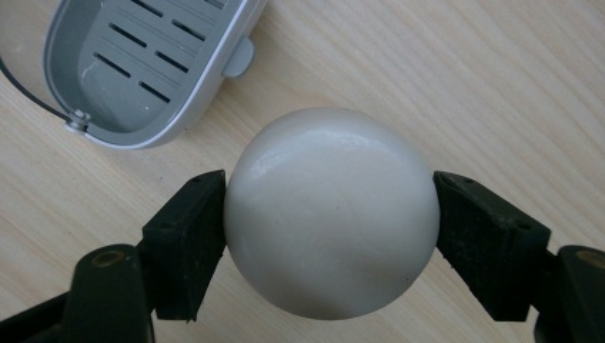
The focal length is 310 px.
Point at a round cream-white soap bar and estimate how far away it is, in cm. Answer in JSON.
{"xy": [331, 210], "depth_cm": 7.6}
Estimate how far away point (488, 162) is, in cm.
18.7
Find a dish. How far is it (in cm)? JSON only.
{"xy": [144, 67], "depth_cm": 14.8}
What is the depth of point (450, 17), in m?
0.177
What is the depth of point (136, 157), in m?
0.183
